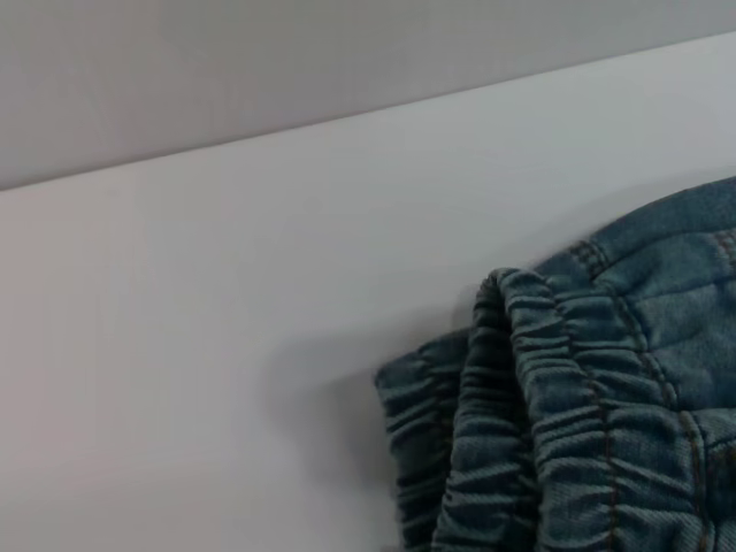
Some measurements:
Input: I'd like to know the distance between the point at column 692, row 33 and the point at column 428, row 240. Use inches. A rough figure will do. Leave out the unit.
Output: 7
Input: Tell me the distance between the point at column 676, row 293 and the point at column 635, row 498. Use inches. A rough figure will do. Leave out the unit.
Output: 3
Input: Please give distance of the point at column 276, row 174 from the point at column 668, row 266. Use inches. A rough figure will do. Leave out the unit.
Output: 6
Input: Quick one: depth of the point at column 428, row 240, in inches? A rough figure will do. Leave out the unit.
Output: 11
